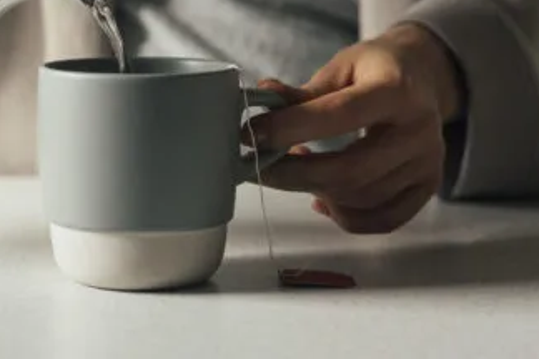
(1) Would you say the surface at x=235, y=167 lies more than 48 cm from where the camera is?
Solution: Yes
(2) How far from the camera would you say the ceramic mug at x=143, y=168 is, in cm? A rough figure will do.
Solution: Approx. 93 cm
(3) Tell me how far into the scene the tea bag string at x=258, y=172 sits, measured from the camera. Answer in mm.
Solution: Approx. 981 mm
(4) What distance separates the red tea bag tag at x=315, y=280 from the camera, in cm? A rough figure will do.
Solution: Approx. 95 cm
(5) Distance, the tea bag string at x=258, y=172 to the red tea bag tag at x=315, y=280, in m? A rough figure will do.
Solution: Approx. 0.05 m
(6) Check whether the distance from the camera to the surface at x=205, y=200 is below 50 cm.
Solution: No
